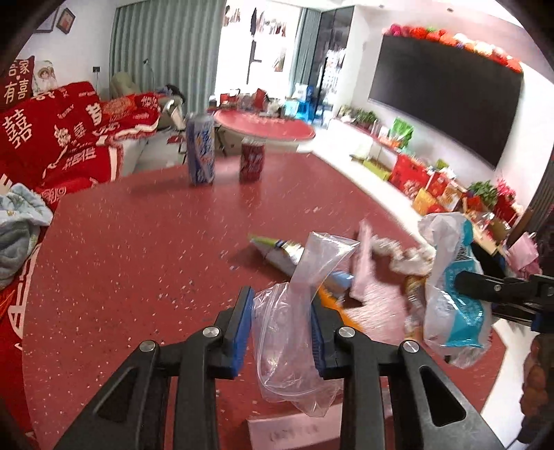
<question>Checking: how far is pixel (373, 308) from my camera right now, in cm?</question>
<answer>The camera is 25.2 centimeters from pixel (373, 308).</answer>
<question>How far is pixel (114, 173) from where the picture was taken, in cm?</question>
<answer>I'd estimate 79.3 centimeters.</answer>
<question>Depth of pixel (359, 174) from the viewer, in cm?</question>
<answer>Depth: 195.1 centimeters.</answer>
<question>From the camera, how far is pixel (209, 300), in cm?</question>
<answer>The camera is 23.1 centimeters from pixel (209, 300).</answer>
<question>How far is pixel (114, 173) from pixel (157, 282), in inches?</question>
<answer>approx 37.1 inches</answer>
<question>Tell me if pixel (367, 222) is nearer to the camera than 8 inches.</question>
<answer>No.</answer>
